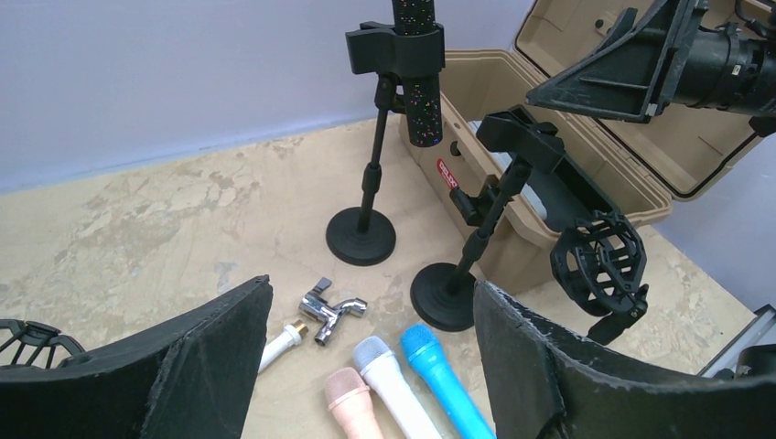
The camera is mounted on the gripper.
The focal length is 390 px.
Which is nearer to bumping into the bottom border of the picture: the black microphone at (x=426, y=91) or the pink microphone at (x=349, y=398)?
the pink microphone

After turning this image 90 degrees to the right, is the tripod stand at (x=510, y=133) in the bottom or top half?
bottom

